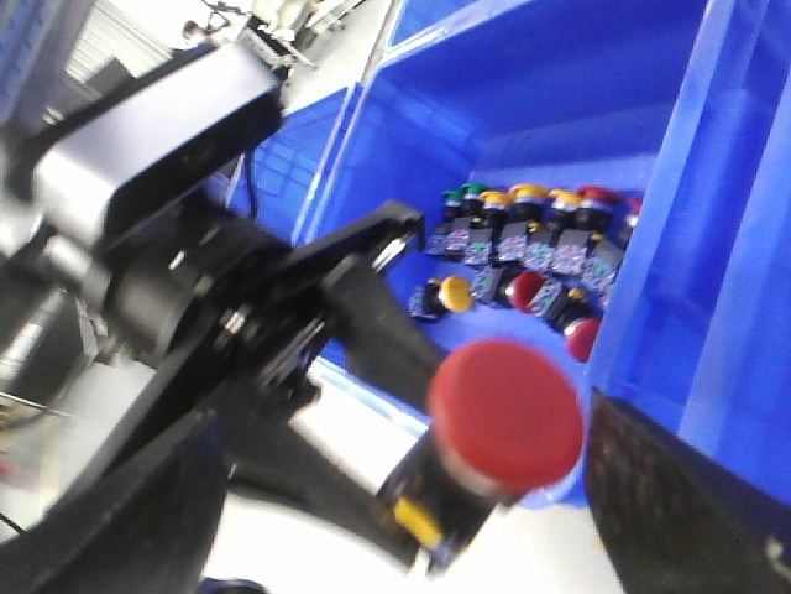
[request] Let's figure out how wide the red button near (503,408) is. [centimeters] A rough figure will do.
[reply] approx. 4 cm
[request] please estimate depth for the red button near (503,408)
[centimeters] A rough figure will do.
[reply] approx. 14 cm
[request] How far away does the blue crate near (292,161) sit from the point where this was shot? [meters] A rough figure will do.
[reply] approx. 1.06 m
